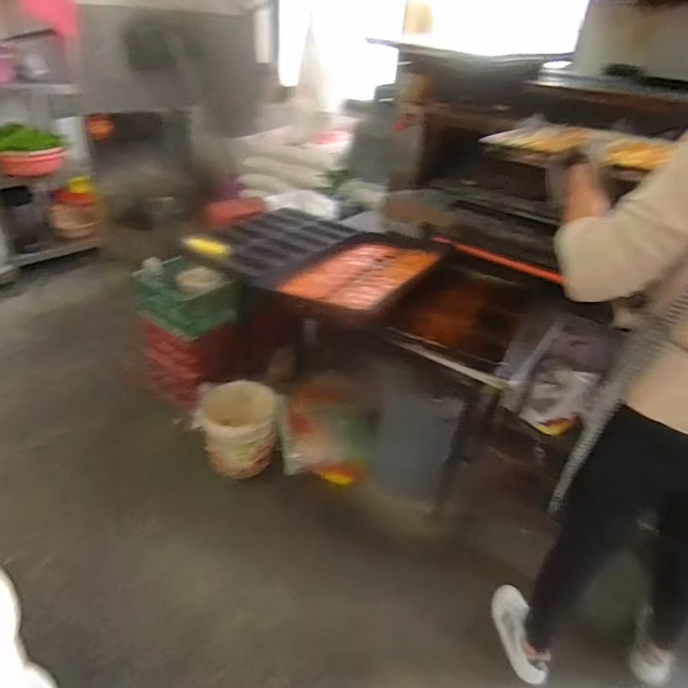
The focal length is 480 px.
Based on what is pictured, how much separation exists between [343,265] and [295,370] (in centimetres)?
82.5

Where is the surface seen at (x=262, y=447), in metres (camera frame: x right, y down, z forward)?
(-0.292, 0.373, 1.726)

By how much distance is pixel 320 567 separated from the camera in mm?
1559

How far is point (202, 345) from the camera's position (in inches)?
80.64

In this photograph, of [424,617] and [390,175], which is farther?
[390,175]

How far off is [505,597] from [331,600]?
51.8 centimetres

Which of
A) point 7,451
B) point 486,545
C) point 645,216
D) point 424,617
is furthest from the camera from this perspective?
point 7,451

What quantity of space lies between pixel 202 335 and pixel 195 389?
0.845 ft

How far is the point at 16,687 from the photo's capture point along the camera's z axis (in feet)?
2.43

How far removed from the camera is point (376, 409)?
184.2 centimetres

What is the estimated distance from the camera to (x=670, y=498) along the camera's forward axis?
125.6cm

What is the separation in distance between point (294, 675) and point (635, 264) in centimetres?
127.5

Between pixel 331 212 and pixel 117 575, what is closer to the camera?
pixel 117 575

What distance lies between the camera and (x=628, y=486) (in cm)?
127.1

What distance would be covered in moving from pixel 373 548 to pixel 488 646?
42.9 centimetres

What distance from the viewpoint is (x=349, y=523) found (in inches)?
67.74

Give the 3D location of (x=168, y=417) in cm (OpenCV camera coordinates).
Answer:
(-78.6, 33.0, 215.2)

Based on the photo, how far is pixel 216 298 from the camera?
6.593 ft

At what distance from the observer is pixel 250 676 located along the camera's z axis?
1268 mm

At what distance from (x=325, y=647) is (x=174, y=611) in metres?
0.44

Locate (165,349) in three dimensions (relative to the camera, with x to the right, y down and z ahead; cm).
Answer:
(-75.4, 2.1, 203.8)

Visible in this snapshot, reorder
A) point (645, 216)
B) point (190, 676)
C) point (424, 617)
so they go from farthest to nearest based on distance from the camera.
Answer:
point (424, 617), point (190, 676), point (645, 216)
